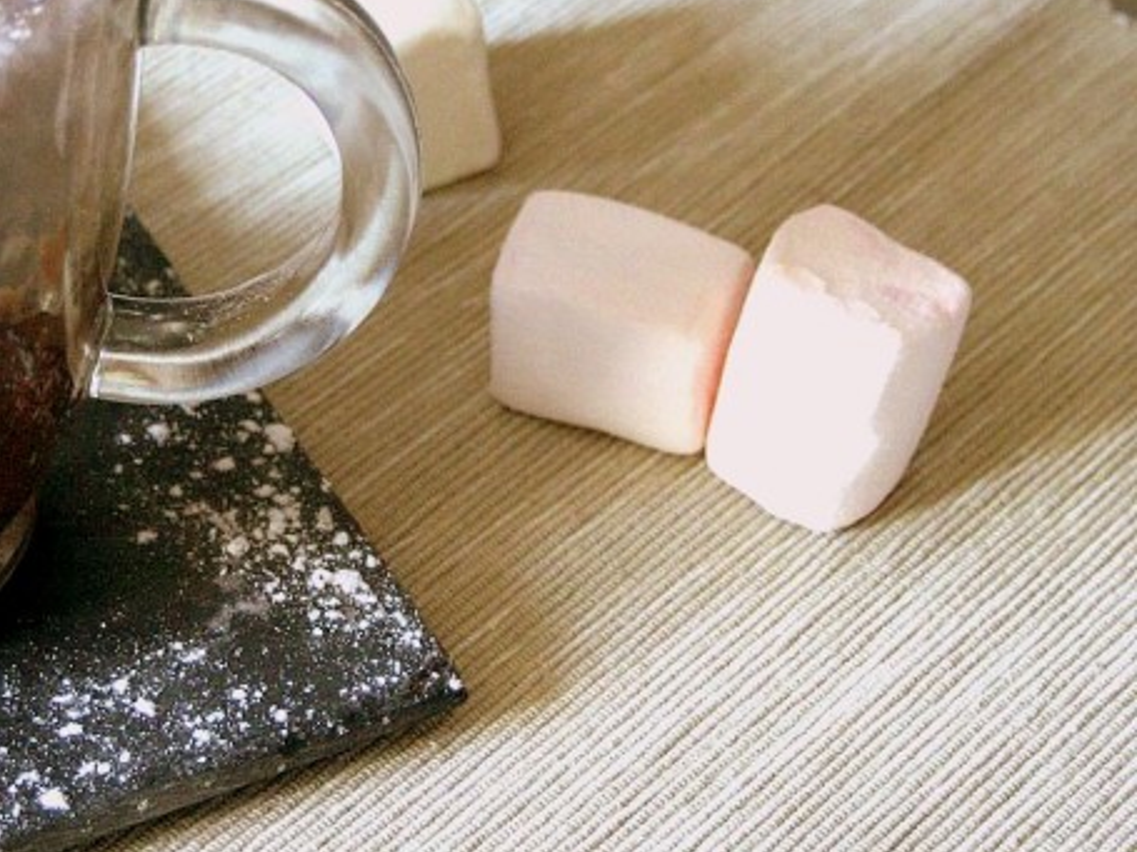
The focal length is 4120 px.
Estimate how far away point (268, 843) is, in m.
0.418
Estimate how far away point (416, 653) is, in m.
0.428
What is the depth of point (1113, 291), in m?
0.489
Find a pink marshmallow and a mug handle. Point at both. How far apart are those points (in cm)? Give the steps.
Pink marshmallow: pixel (833, 368), depth ≈ 44.5 cm
Mug handle: pixel (368, 178), depth ≈ 40.7 cm
Difference across the image ≈ 5.4 cm
Depth difference = 44.5 − 40.7 = 3.8 cm
Distance = √(difference across the image² + depth difference²) = √(5.4² + 3.8²) = 6.6 cm
